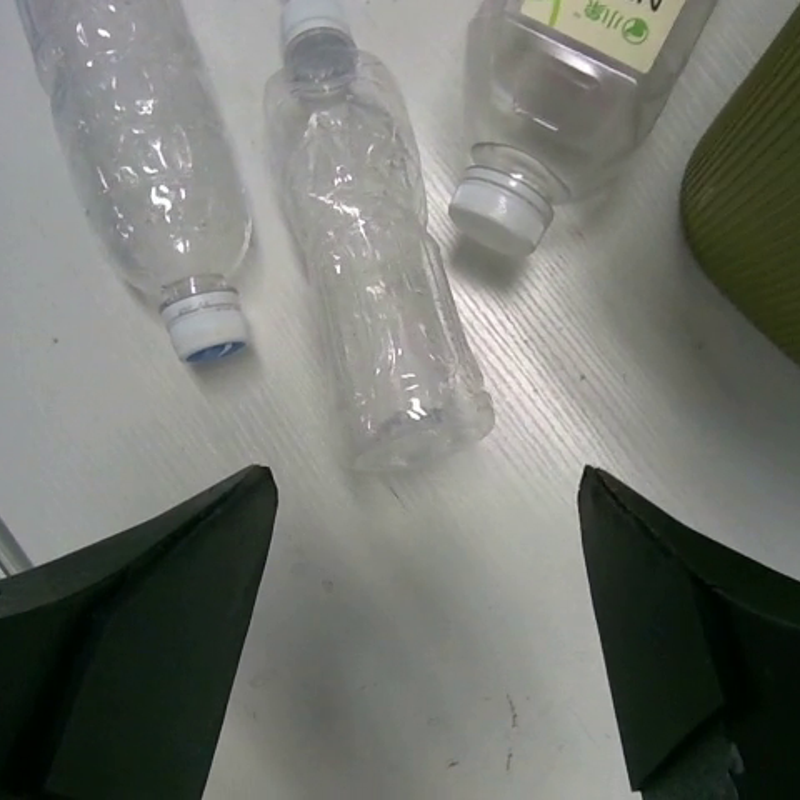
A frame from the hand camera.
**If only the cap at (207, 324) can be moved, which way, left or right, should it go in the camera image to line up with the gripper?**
Right.

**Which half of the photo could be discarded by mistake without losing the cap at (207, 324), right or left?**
Right.

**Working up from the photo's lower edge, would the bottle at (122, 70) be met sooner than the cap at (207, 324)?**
No.

